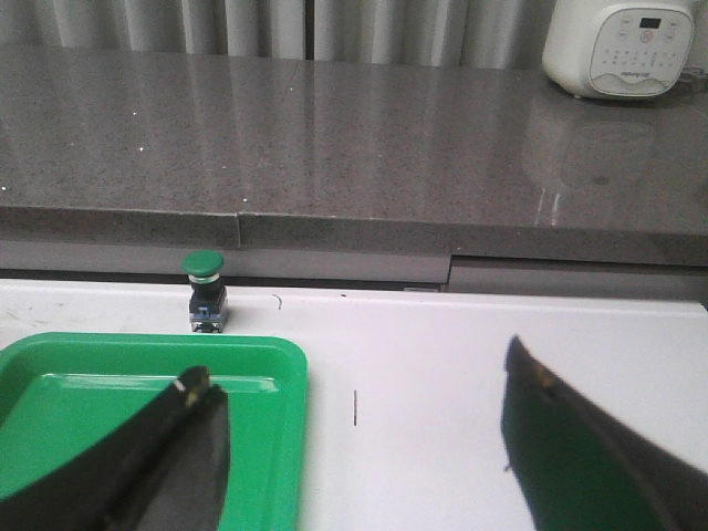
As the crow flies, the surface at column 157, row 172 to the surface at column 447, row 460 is 43 cm.
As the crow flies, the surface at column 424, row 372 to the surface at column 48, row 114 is 60 cm.
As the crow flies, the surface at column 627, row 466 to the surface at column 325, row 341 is 47 cm.
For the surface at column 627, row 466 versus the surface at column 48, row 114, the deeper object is the surface at column 48, row 114.
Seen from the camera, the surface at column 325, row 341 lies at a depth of 53 cm.
